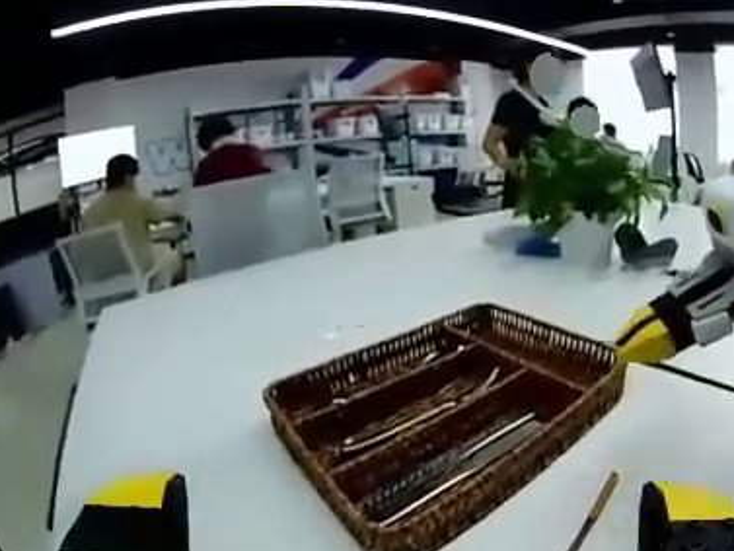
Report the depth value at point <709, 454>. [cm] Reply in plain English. The camera sees point <709, 454> at a depth of 27.9 centimeters.
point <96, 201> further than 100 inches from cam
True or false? false
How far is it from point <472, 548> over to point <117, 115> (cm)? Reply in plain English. Point <117, 115> lies at a distance from point <472, 548> of about 497.6 centimeters.
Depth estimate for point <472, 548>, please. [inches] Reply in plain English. Seen from the camera, point <472, 548> lies at a depth of 10.6 inches.
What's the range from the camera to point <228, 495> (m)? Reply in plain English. Seen from the camera, point <228, 495> lies at a depth of 0.352 meters.
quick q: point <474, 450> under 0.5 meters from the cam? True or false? true
